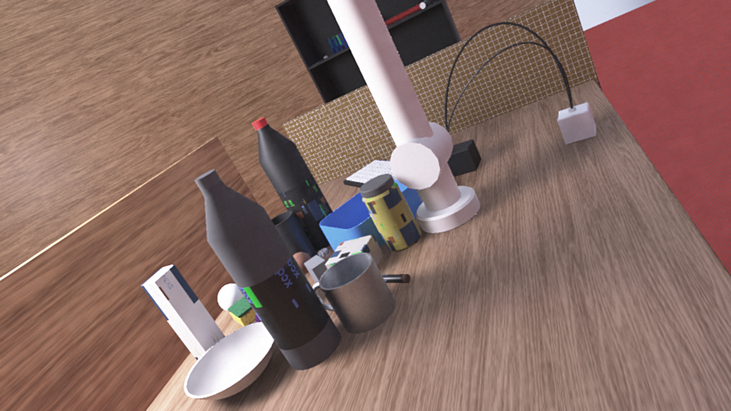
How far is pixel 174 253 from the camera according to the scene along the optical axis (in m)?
1.318

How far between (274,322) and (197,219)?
0.844m

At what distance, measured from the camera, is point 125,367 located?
43.06 inches

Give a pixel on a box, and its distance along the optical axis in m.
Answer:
(183,310), 0.808 m

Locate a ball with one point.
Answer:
(229, 296)

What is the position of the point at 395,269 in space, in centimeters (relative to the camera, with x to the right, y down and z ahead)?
(5.2, 11.2, 85.3)

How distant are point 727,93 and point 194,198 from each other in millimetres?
2331

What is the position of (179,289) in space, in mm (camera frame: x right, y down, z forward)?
(-310, 139, 811)

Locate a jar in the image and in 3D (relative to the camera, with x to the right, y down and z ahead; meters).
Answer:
(390,213), at (0.044, 0.014, 0.870)

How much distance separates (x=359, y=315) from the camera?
0.714m

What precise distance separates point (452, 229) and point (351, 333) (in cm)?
27.3

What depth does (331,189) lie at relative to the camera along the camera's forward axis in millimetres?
1486

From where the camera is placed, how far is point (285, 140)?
1.037 metres

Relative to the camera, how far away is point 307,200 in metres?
1.056

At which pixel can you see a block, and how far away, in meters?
(316,267), 0.911 meters

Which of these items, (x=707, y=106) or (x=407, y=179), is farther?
(x=707, y=106)

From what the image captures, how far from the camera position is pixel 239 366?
2.621 feet

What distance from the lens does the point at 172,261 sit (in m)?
1.304

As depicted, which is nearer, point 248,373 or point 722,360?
point 722,360

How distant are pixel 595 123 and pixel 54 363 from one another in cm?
118.3

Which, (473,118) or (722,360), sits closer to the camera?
(722,360)
